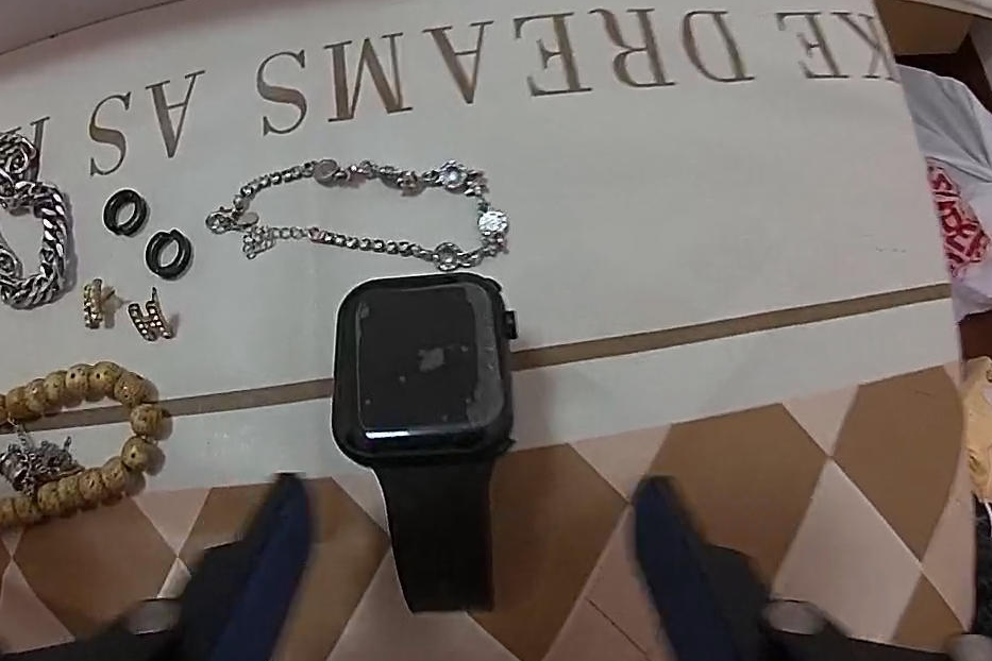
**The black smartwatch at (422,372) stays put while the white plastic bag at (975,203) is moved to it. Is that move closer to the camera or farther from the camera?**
closer

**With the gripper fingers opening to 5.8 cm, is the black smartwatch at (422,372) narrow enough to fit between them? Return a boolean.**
true

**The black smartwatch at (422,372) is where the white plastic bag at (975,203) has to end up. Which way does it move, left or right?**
left

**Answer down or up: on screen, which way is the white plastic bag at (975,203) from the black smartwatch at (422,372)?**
up

